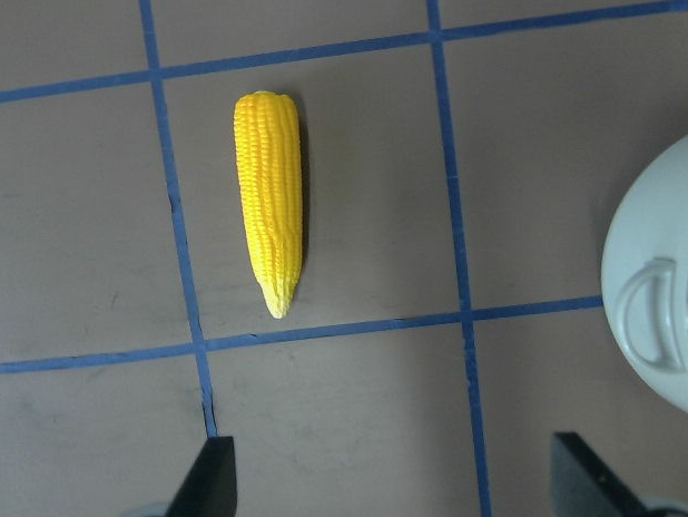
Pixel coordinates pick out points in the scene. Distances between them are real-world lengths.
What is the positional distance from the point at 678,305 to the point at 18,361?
53.2 centimetres

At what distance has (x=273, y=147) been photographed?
400 millimetres

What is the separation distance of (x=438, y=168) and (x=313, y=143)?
0.356ft

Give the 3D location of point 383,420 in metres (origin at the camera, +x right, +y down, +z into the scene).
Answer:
(0.036, 0.146, 0.463)

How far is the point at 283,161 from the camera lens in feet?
1.325

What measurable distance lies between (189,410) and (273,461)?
89 mm

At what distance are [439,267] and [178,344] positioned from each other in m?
0.242

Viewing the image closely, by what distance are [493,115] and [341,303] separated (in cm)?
20.6

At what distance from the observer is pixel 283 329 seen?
0.459m

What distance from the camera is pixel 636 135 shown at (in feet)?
1.398

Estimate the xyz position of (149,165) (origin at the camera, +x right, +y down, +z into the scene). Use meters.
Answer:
(-0.168, -0.081, 0.449)

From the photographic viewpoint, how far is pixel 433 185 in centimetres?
43.9

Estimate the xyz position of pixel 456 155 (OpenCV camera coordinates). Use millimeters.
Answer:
(96, -87, 436)

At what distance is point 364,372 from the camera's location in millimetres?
460

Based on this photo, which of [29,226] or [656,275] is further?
[29,226]

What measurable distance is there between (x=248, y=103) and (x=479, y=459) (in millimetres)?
365

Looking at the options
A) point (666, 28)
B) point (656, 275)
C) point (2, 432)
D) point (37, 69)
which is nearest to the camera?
point (656, 275)

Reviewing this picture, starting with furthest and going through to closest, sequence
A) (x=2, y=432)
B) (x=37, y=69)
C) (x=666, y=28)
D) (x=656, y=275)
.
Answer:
(x=2, y=432), (x=37, y=69), (x=666, y=28), (x=656, y=275)

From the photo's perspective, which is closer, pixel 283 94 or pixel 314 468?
pixel 283 94

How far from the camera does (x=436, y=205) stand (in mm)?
441

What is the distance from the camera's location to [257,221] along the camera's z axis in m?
0.409

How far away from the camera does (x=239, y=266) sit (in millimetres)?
456

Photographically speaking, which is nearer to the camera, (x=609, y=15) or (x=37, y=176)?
(x=609, y=15)
